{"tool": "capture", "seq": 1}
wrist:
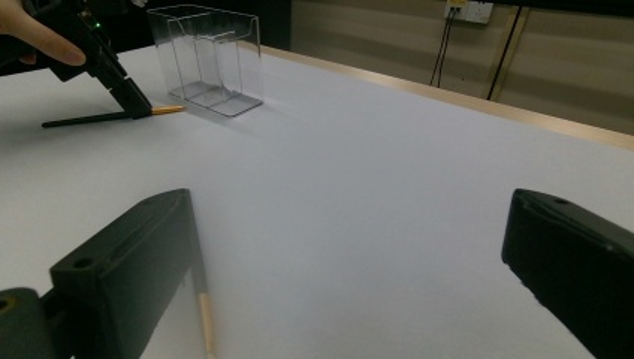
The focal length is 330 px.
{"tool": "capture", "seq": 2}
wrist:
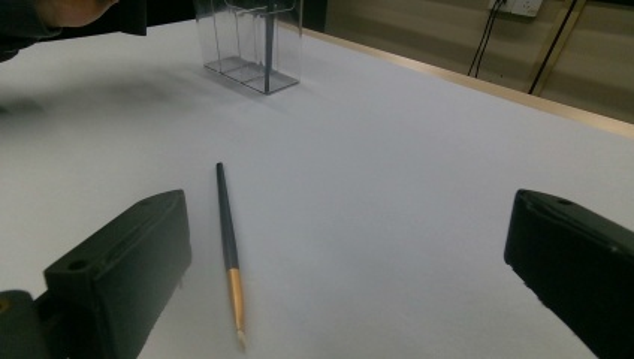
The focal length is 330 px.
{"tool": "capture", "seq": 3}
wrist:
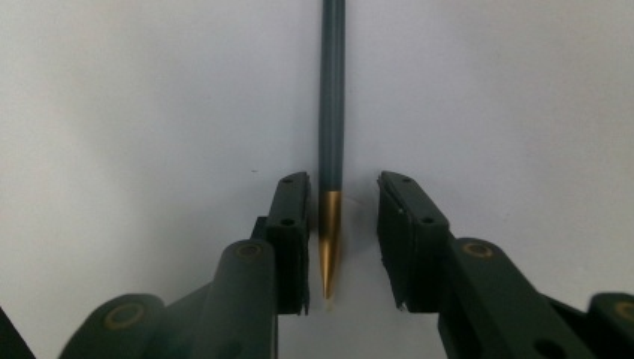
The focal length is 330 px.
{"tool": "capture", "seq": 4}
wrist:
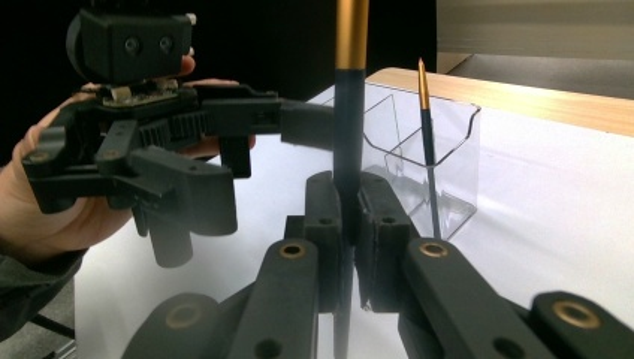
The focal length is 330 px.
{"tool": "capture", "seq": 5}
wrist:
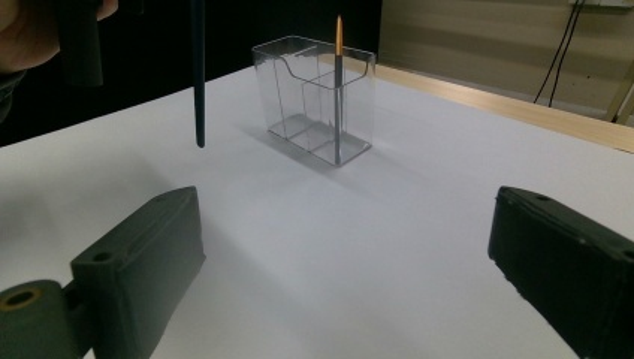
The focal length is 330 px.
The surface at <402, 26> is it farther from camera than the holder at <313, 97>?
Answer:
yes
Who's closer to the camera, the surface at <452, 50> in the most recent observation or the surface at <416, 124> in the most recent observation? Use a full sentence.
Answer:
Of the surface at <452, 50> in the most recent observation and the surface at <416, 124> in the most recent observation, the one in front from the camera's view is the surface at <416, 124> in the most recent observation.
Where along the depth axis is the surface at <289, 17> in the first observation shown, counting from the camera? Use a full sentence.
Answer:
The surface at <289, 17> in the first observation shown appears at a camera distance of 145.6 cm.
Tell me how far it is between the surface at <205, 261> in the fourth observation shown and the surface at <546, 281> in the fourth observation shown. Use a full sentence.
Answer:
The straight-line distance between the surface at <205, 261> in the fourth observation shown and the surface at <546, 281> in the fourth observation shown is 29.2 cm.
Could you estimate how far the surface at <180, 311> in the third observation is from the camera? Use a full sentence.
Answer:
The depth of the surface at <180, 311> in the third observation is 5.8 cm.
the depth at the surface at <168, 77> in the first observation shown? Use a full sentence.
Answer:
The range from the camera to the surface at <168, 77> in the first observation shown is 40.7 cm.
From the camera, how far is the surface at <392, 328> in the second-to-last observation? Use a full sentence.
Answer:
The distance from the camera to the surface at <392, 328> in the second-to-last observation comes out to 22.6 cm.
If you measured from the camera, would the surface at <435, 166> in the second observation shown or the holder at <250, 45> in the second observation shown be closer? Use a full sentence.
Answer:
The surface at <435, 166> in the second observation shown and the holder at <250, 45> in the second observation shown differ in depth, and the closer of them is the surface at <435, 166> in the second observation shown.
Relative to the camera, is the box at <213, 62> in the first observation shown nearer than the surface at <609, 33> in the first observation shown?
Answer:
yes
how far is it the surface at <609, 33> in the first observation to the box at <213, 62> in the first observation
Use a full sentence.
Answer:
The distance separating the surface at <609, 33> in the first observation and the box at <213, 62> in the first observation is roughly 143.4 cm.
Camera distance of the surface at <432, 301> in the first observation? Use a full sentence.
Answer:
The surface at <432, 301> in the first observation appears at a camera distance of 18.9 cm.
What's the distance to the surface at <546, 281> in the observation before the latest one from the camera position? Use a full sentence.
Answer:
The surface at <546, 281> in the observation before the latest one has a depth from the camera of 22.0 cm.
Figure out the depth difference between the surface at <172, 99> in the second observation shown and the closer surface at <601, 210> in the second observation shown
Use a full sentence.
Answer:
The surface at <172, 99> in the second observation shown is farther from the camera than the surface at <601, 210> in the second observation shown by 11.1 cm.
